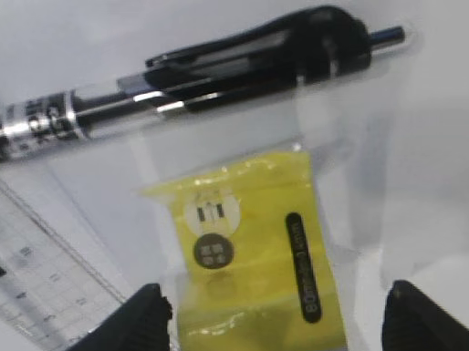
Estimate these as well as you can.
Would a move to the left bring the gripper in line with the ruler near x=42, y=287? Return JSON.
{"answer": true}
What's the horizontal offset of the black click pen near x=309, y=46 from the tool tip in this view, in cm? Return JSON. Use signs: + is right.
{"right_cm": 0.8}
